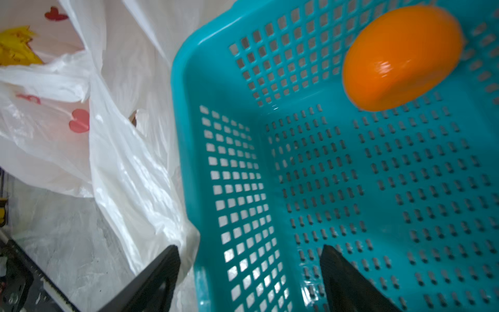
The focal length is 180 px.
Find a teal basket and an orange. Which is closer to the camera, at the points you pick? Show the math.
Teal basket: at (304, 172), depth ≈ 19.1 cm
Orange: at (404, 53), depth ≈ 11.8 cm
Comparison: 11.8 < 19.1
Answer: orange
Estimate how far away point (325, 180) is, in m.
0.183
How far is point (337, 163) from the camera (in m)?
0.181
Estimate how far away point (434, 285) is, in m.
0.143
